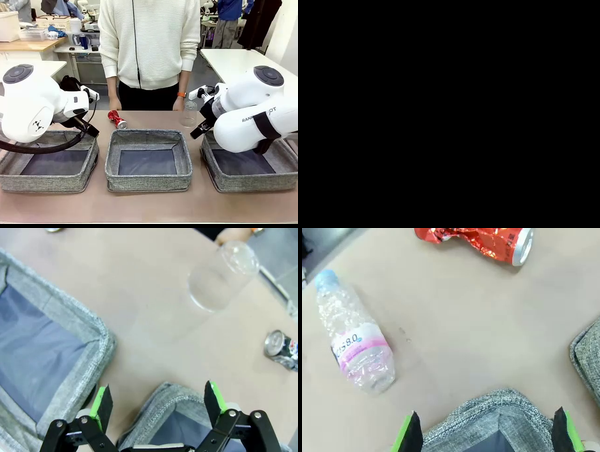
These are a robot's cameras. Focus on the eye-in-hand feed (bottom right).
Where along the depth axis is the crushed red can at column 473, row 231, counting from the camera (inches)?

Around 8.9in

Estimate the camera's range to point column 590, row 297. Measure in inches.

Around 8.8in

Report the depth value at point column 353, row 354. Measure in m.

Around 0.221m

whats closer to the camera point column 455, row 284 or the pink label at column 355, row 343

The pink label at column 355, row 343

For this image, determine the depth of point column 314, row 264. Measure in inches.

Around 62.5in

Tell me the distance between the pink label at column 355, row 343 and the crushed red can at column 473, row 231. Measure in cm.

Around 16.1cm

